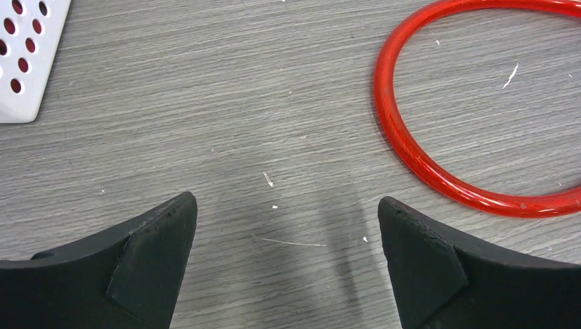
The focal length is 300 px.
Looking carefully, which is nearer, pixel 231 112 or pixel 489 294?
pixel 489 294

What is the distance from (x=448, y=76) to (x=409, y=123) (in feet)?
0.164

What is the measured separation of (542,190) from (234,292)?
0.640ft

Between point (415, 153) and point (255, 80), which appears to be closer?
point (415, 153)

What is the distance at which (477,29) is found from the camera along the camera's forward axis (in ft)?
0.747

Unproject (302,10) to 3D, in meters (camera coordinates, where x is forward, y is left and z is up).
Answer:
(0.232, -0.009, 0.118)

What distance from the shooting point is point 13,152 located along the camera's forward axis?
19.0cm

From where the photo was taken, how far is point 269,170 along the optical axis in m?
0.188

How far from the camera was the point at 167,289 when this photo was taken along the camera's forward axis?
0.372 ft

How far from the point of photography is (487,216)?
180mm

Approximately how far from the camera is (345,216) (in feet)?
0.588

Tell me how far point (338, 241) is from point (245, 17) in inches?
6.92

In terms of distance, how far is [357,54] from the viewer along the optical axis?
21.8 cm

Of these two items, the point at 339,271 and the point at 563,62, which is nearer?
the point at 339,271

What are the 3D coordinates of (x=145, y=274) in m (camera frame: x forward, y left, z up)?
(0.096, 0.046, -0.035)

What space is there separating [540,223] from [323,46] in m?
0.179

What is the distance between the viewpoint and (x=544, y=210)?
0.565 feet

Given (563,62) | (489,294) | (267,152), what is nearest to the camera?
(489,294)

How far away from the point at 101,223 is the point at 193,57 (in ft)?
0.410

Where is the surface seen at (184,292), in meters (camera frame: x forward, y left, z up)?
(0.164, 0.058, -0.069)

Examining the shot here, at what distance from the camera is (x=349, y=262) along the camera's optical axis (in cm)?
17.0

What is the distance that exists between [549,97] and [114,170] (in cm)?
29.4

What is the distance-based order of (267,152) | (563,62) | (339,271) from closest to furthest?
1. (339,271)
2. (267,152)
3. (563,62)
